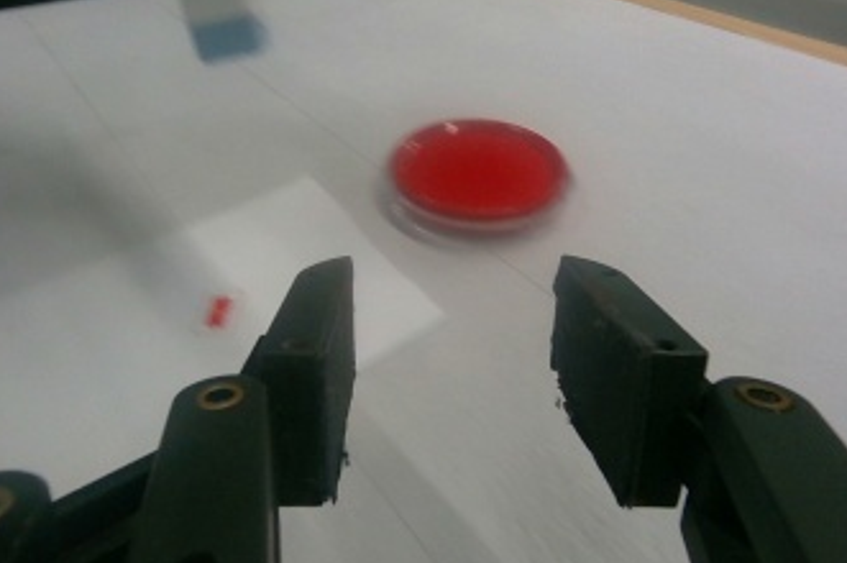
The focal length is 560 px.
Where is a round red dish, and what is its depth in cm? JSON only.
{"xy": [479, 172], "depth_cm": 23.8}
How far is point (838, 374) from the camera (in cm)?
17.5
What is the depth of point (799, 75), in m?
0.337
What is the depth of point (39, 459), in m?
0.156
